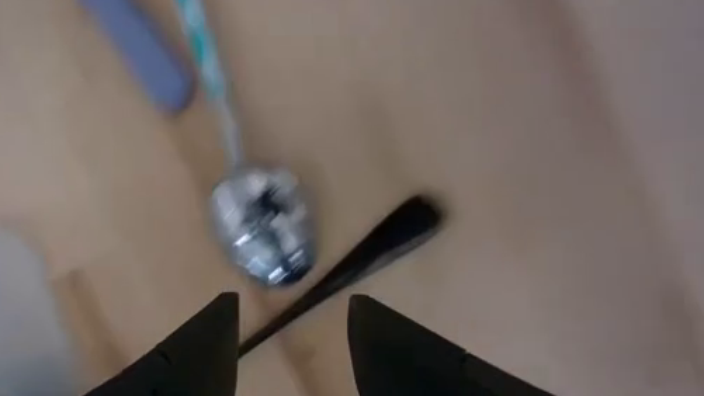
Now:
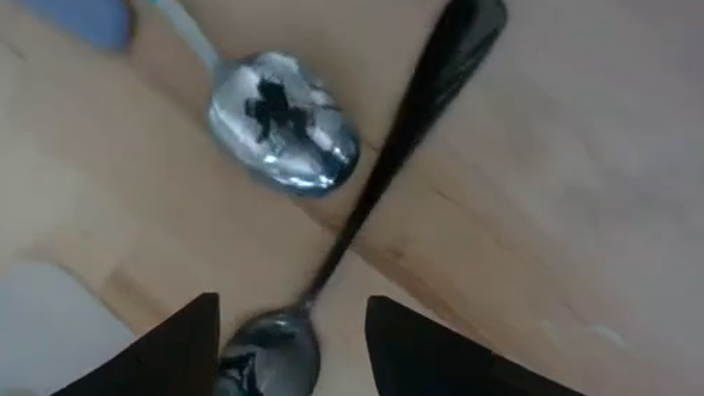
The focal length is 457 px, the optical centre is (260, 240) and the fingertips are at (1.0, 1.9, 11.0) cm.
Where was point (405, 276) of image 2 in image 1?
[306, 376]
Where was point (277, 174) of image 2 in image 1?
[239, 258]
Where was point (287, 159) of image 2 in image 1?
[253, 247]
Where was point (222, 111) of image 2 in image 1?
[224, 194]
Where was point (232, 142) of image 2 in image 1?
[219, 219]
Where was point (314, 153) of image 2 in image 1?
[276, 252]
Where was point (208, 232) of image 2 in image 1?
[168, 275]
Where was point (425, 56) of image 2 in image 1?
[380, 226]
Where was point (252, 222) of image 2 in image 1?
[205, 283]
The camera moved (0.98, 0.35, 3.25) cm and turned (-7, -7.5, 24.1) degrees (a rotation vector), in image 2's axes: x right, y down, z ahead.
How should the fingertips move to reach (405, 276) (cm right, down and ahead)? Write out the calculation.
In image 1: (306, 376)
Lens distortion: small
With the camera's turn undone = (306, 376) rotated by (7, 7.5, -24.1) degrees = (405, 279)
Parallax in y = 279 − 276 = 3 px, too small to triangulate
Estimated depth ≈ 15.5 cm
Right of the camera = (x − centre x) × depth ÷ focal length = (405 − 260) × 15.5 ÷ 457 = 4.9 cm
Down from the camera = (y − centre y) × depth ÷ focal length = (276 − 240) × 15.5 ÷ 457 = 1.2 cm
From the fingertips = (right, down, depth) − fingertips = (4.9, 1.2, 15.5) − (1.0, 1.9, 11.0) = (3.9, -0.7, 4.5) cm
Between the fingers? no
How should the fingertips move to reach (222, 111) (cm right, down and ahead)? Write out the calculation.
In image 1: (224, 194)
Lens distortion: small
With the camera's turn undone = (224, 194) rotated by (7, 7.5, -24.1) degrees = (255, 145)
Parallax in y = 145 − 111 = 34 px
Pixels from centre = 145 − 240 = -95 px
Depth = (focal length × move down − pixels from centre × move ahead) ÷ parallax = (457 × 0.35 − (-95) × 3.25) ÷ 34 = (159.95 − (-308.75)) ÷ 34 = 468.7 ÷ 34 = 13.8 cm
Right of the camera = (x − centre x) × depth ÷ focal length = (222 − 260) × 13.8 ÷ 457 = -1.1 cm
Down from the camera = (y − centre y) × depth ÷ focal length = (111 − 240) × 13.8 ÷ 457 = -3.9 cm
From the fingertips = (right, down, depth) − fingertips = (-1.1, -3.9, 13.8) − (1.0, 1.9, 11.0) = (-2.1, -5.8, 2.8) cm
Between the fingers? no
